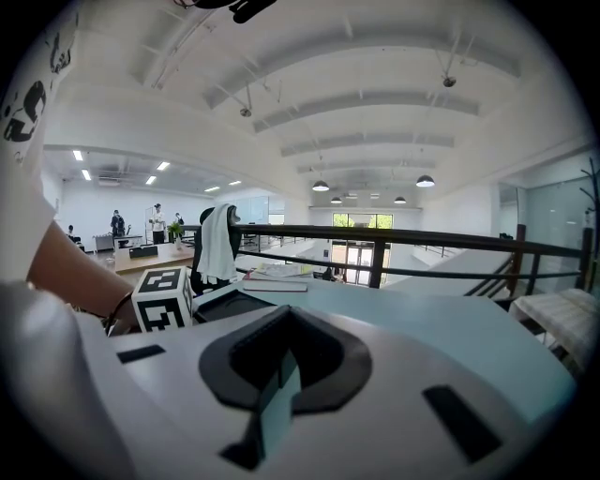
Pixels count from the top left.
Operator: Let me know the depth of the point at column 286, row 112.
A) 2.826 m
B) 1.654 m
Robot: A)
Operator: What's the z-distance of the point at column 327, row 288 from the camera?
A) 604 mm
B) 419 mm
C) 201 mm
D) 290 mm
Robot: A)
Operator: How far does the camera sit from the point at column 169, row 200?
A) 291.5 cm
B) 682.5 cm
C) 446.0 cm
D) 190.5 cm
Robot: C)
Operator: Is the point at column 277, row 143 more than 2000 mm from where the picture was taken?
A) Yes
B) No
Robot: A)
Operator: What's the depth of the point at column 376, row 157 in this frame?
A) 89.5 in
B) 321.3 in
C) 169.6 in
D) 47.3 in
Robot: C)
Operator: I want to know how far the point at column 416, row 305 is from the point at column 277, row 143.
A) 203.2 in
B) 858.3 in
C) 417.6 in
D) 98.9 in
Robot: A)
